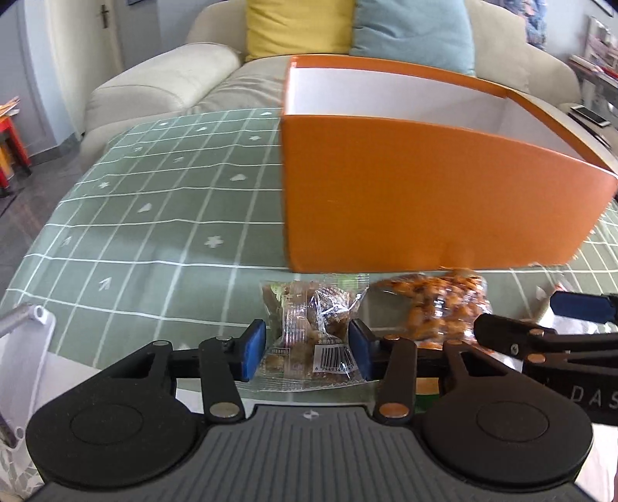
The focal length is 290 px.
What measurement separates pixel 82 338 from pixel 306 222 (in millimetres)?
193

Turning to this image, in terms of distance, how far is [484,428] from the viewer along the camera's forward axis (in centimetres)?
4.7

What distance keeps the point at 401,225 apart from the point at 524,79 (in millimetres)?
1261

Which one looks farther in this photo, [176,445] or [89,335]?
[89,335]

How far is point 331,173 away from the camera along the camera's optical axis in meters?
0.145

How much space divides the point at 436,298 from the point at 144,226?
25.8cm

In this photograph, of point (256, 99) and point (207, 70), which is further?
point (207, 70)

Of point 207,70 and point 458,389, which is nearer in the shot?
point 458,389

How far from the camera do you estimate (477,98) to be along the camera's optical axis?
0.942 feet

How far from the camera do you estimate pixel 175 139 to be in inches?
14.74

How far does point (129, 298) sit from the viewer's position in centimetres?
19.2

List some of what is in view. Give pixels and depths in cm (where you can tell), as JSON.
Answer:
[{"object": "metal handle", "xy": [23, 321]}, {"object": "orange box", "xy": [425, 201], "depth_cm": 15.9}, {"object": "green checked tablecloth", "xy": [155, 232], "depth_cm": 24.0}, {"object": "beige sofa", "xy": [162, 85], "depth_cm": 50.6}]

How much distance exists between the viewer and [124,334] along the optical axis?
6.75 inches

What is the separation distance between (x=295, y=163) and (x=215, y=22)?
3.866 ft

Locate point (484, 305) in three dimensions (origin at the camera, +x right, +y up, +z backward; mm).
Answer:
(120, -33, -170)

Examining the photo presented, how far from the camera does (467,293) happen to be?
0.173m

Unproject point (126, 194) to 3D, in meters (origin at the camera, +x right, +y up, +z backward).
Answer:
(-0.214, 0.075, -0.281)

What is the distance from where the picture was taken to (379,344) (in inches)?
4.14
